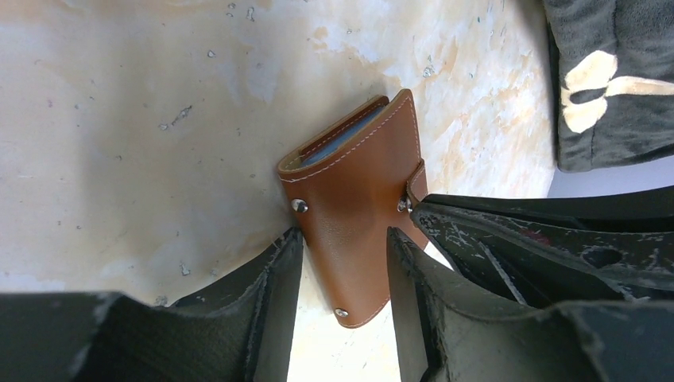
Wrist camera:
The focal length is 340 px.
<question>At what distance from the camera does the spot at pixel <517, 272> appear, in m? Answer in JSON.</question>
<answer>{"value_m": 0.130}</answer>
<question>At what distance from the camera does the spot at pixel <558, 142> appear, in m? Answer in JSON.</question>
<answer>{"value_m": 0.466}</answer>
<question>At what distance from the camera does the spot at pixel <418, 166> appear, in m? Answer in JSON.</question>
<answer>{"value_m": 0.181}</answer>
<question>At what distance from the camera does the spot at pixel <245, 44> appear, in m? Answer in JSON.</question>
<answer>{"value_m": 0.111}</answer>
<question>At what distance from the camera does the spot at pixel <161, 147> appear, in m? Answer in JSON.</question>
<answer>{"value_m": 0.101}</answer>
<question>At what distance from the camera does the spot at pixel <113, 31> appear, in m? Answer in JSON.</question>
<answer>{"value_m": 0.085}</answer>
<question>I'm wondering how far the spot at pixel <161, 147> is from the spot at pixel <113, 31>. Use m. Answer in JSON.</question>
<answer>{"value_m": 0.032}</answer>
